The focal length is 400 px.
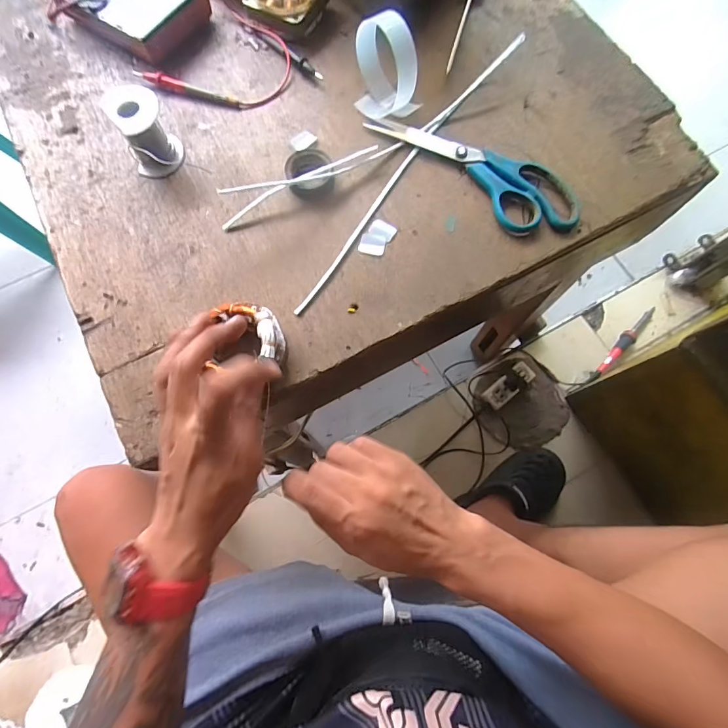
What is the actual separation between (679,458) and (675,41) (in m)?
1.86

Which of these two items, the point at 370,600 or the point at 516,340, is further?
the point at 516,340

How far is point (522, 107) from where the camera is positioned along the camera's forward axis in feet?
1.41

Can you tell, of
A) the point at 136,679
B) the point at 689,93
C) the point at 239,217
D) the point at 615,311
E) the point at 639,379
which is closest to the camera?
the point at 136,679

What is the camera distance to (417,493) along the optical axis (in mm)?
297

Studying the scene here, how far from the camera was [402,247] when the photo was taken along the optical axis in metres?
0.38

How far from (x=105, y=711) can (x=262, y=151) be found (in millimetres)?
481

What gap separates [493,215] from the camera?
391mm

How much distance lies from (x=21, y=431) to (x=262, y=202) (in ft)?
3.36

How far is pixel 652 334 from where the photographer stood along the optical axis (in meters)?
0.89

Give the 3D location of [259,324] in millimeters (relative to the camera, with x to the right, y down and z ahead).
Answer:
(-83, -32, 316)

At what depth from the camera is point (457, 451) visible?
0.82 meters

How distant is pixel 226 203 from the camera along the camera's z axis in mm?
397

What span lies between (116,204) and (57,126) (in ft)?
0.41

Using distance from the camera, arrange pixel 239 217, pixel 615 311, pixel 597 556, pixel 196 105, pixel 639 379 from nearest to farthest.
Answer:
pixel 239 217
pixel 196 105
pixel 597 556
pixel 639 379
pixel 615 311

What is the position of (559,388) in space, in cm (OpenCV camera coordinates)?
(41.4, 5.2, 84.0)

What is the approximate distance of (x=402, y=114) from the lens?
16.47 inches

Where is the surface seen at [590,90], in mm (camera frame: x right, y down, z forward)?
(251, -303, 438)

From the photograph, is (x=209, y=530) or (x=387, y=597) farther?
(x=387, y=597)

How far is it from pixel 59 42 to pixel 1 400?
93.3 centimetres

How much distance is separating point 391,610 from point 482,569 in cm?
16.7

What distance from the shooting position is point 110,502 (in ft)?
1.41

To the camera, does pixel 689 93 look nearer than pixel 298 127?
No
